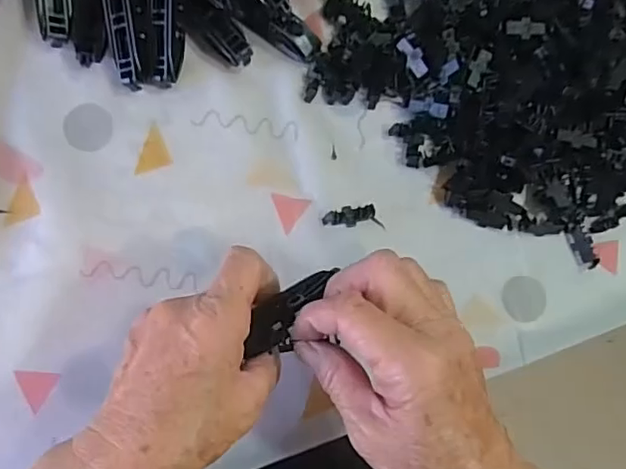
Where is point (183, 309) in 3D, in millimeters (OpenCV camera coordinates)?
(-61, 35, 254)

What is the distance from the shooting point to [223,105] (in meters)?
0.38

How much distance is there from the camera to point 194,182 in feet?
1.21

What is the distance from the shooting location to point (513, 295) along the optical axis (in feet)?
1.24

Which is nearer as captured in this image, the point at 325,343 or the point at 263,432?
the point at 325,343

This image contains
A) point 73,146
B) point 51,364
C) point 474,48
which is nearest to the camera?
point 51,364

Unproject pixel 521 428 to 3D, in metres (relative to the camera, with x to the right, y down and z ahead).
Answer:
(0.360, 0.338, 0.937)

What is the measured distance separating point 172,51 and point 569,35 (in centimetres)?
26.2

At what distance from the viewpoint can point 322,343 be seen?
0.27 m

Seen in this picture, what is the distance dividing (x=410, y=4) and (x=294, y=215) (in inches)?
6.91

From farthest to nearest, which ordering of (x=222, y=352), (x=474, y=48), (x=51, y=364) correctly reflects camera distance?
(x=474, y=48) → (x=51, y=364) → (x=222, y=352)

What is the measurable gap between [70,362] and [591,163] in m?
0.37

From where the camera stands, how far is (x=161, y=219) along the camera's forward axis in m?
0.36

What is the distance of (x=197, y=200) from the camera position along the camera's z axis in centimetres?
36.6

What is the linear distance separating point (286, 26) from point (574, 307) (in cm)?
27.2

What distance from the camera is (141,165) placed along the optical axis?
1.201 feet

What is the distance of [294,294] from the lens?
295 millimetres

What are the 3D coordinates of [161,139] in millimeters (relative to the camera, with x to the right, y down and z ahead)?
(-100, -60, 372)

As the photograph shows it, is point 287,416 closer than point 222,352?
No

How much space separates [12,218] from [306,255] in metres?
0.19

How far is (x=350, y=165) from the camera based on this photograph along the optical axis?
0.39m

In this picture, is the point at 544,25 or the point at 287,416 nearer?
the point at 287,416

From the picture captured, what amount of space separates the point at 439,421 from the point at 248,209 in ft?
0.64
